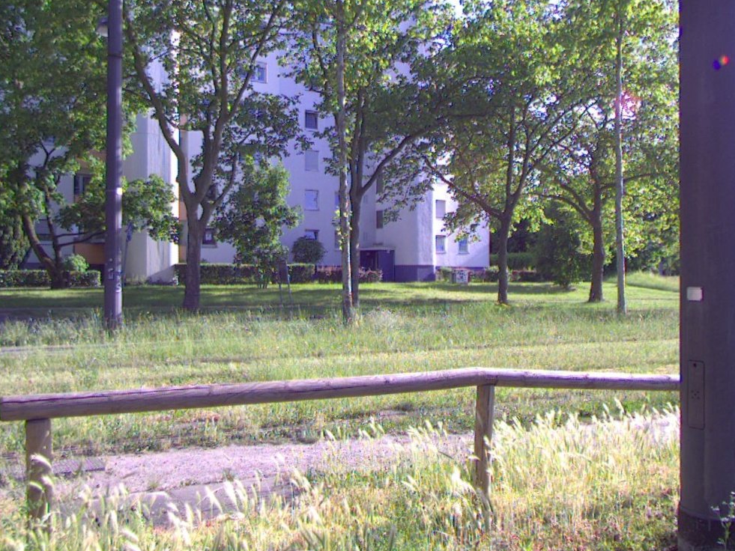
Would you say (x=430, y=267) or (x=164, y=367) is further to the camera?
(x=430, y=267)

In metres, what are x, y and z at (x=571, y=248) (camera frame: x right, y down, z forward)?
(13.38, -1.77, 49.63)

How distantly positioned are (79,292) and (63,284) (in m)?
2.91

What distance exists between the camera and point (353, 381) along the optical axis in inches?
337

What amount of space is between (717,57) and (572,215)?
42.0 metres

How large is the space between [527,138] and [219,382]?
88.3 feet

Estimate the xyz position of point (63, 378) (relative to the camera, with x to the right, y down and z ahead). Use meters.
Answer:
(-3.33, 1.08, 7.91)

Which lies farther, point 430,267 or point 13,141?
point 430,267

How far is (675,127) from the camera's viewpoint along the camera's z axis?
3.61 m

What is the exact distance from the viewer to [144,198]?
33.8m

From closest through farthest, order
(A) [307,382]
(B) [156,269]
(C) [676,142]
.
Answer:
(C) [676,142] → (A) [307,382] → (B) [156,269]

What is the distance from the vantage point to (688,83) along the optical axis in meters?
3.54

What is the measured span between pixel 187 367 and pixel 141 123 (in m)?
34.1

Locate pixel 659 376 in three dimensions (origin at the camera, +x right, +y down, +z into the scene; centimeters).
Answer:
(175, 59, 457)

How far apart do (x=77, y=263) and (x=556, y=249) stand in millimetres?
31843

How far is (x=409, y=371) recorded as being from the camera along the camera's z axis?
9.44 meters

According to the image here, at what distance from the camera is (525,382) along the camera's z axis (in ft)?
28.3

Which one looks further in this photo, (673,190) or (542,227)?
(542,227)

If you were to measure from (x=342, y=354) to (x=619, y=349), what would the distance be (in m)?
4.35

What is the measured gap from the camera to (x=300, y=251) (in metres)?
49.4

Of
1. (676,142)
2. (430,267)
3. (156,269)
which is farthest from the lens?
(430,267)

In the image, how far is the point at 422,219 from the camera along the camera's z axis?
54038mm

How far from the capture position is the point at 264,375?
8875mm
